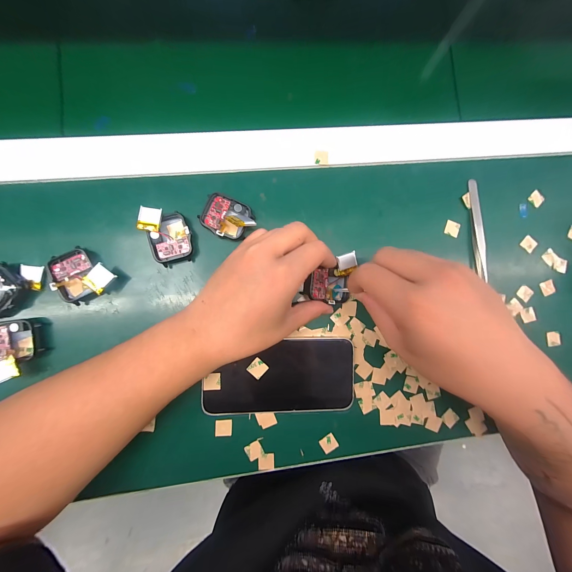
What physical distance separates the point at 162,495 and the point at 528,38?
7.758 ft

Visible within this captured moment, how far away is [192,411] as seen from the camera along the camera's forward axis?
0.234 meters

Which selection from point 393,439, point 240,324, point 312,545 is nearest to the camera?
point 240,324

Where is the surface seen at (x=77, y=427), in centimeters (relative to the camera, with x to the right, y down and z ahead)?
(-14.1, 9.6, 16.5)

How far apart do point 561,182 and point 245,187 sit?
1.156ft

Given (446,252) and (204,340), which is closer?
(204,340)

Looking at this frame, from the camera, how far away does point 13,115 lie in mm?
951

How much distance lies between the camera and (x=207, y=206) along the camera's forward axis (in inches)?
9.13

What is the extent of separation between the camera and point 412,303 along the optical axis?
146mm

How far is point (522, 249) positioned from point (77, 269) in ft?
1.487

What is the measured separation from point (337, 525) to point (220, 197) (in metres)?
0.336

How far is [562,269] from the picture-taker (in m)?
0.272

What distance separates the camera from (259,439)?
0.782 feet

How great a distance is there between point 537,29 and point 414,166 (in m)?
1.367

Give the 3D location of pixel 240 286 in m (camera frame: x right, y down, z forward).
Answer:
(-0.033, 0.001, 0.177)

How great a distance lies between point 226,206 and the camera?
0.766 feet

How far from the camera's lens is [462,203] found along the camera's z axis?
10.36 inches

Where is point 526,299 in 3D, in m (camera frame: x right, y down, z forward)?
(0.264, 0.015, 0.267)

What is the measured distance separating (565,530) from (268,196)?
414mm

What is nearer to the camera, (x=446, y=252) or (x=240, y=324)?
(x=240, y=324)

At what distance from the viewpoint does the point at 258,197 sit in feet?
0.800

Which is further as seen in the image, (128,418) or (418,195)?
(418,195)

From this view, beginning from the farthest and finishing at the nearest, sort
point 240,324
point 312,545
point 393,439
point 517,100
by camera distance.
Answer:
point 517,100 → point 393,439 → point 312,545 → point 240,324
